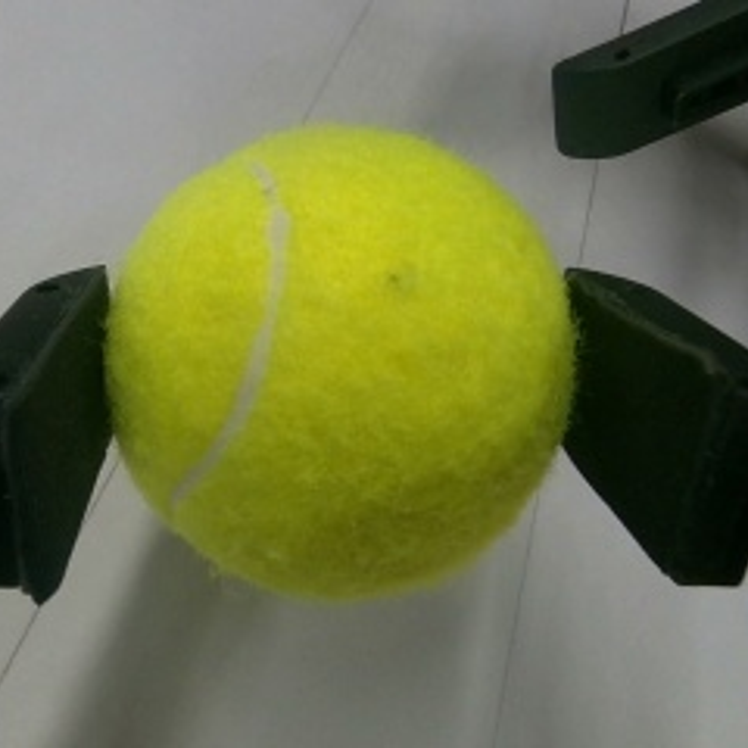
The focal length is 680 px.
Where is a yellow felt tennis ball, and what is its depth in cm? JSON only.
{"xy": [341, 335], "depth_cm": 6.3}
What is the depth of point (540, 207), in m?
0.21
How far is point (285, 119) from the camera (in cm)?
20.8
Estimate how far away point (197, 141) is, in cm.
19.7
